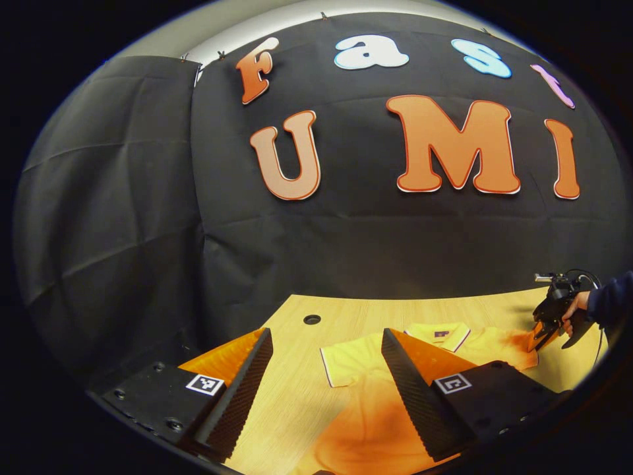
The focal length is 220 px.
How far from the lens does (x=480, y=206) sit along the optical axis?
0.443 metres

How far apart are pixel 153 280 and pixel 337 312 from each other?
0.681 metres

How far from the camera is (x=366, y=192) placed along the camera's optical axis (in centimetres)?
58.4

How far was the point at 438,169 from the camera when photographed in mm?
474

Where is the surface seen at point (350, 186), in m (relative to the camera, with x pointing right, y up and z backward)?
(0.098, 0.170, -0.592)

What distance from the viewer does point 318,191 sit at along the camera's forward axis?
0.626 m

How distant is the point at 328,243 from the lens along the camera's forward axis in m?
0.678

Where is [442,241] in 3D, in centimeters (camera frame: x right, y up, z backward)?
(36.4, -1.2, -53.0)

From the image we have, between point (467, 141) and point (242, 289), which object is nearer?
point (467, 141)

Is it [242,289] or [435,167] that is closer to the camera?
[435,167]

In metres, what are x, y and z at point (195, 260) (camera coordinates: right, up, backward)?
(-0.499, -0.103, -0.760)

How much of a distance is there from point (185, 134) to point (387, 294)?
1.076 meters

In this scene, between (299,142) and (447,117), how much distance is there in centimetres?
44.6

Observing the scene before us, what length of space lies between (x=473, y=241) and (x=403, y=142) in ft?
1.237

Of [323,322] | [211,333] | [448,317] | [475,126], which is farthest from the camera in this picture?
[211,333]

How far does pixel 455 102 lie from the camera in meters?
0.364

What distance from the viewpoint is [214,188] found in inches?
28.73

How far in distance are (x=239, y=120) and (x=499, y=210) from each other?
899 millimetres

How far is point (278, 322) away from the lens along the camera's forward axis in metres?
0.614

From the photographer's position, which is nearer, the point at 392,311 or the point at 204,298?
the point at 392,311

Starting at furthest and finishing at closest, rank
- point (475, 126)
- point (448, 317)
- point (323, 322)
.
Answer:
point (323, 322) → point (448, 317) → point (475, 126)

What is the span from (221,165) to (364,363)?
83.7cm

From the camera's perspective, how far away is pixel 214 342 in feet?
2.571
